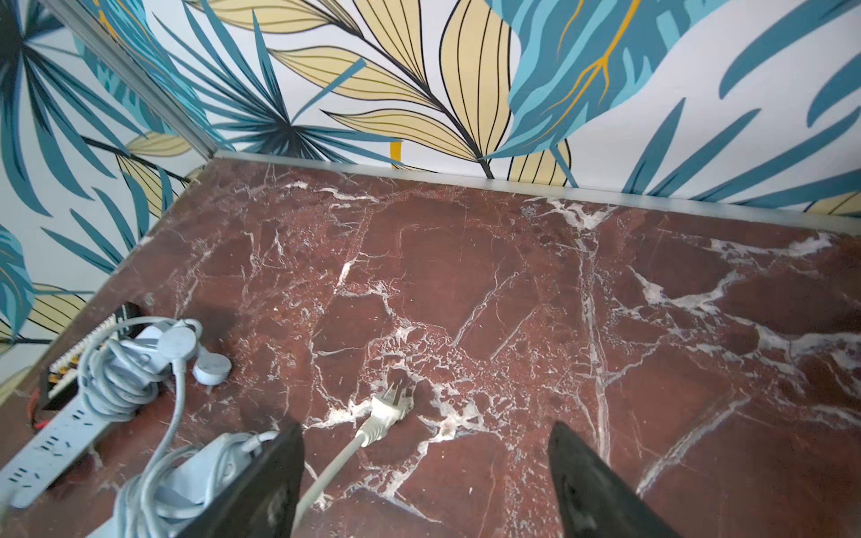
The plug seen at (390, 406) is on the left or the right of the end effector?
left
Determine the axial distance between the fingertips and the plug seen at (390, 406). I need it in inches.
about 5.6 inches
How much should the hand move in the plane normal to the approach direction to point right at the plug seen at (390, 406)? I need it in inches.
left 1.3 inches / down 6.2 inches
